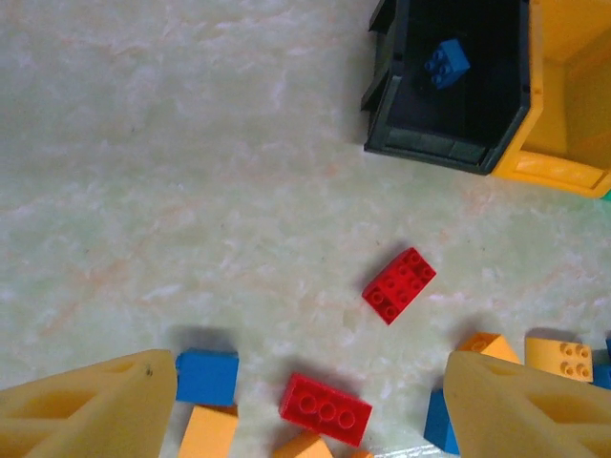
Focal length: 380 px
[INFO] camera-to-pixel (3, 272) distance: 0.274 m.
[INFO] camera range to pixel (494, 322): 0.343 m.
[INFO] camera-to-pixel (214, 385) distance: 0.259 m.
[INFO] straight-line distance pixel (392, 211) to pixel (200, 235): 0.172 m.
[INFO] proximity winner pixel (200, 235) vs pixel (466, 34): Pixel (200, 235).
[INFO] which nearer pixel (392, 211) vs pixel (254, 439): Pixel (254, 439).
